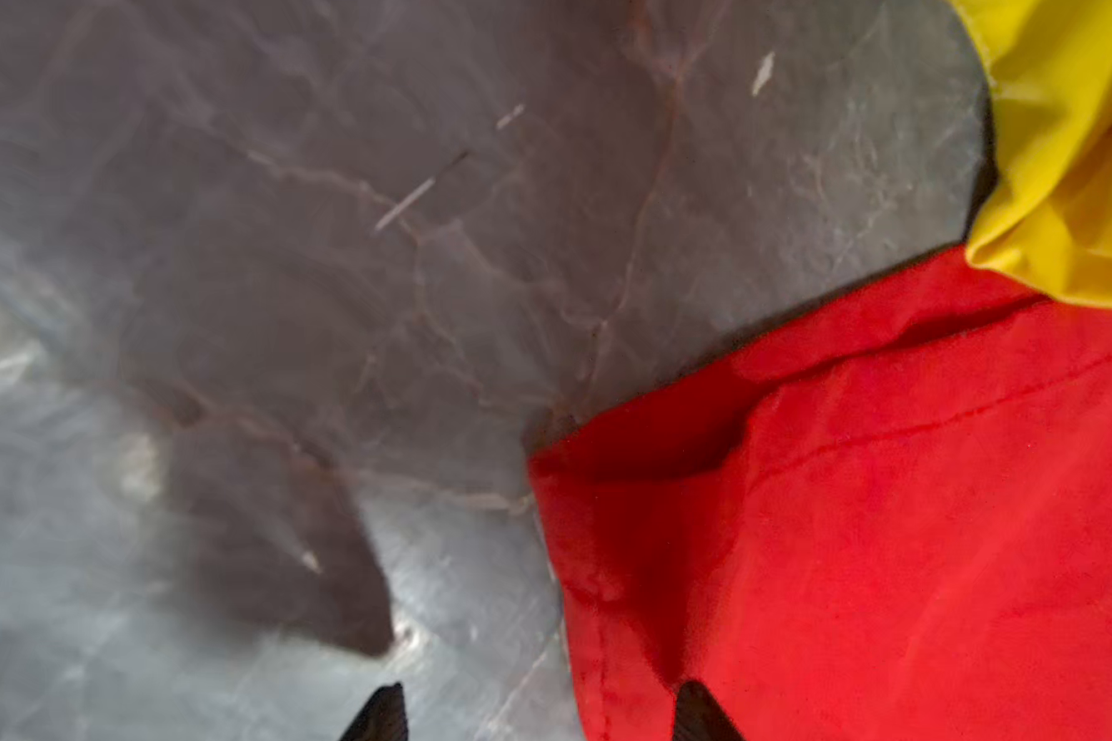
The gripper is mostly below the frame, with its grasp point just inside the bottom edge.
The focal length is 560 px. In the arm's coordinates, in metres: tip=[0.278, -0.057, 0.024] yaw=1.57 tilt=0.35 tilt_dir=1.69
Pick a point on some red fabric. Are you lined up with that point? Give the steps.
Red fabric: at (975, 525)
Where the gripper would land: (501, 630)
Error right in the image ≈ 0.121 m
Error up in the image ≈ -0.001 m
Image right, in the arm's axes = (cos(yaw), sin(yaw)) = (cos(1.57), sin(1.57)) = (0.001, 1.000)
Image up, in the arm's axes = (-sin(yaw), cos(yaw)) = (-1.000, 0.001)
Move = error right × image right + error up × image up = 0.121 × (0.001, 1.000) + (-0.001) × (-1.000, 0.001) = (0.001, 0.121) m
Target = tip + move = (0.278, -0.057) + (0.001, 0.121) = (0.279, 0.064) m
Length of the move = √(0.001² + 0.121²) = 0.121 m
Lined up (within 0.02 m)? 0.121 ≥ 0.02, so no
